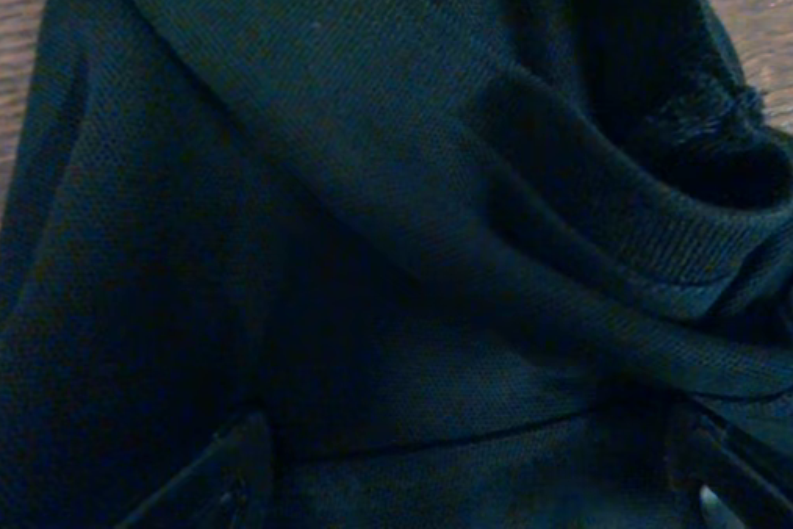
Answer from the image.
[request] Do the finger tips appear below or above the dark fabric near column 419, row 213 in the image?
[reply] below
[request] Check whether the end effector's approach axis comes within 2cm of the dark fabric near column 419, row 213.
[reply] nope
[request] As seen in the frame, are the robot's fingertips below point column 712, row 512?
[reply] nope
